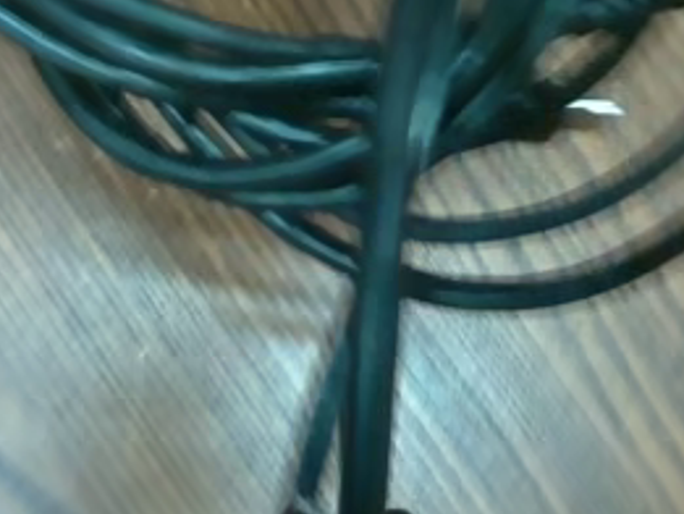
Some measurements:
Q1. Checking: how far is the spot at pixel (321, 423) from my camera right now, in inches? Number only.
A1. 8.2

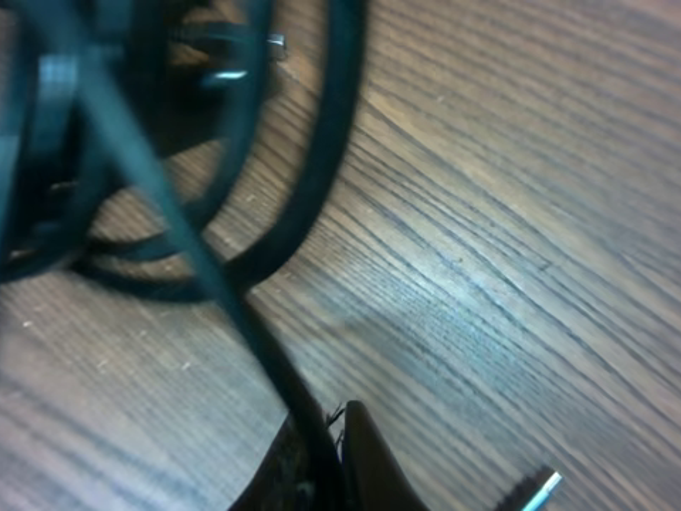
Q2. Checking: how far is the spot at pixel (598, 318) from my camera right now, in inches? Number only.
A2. 6.6

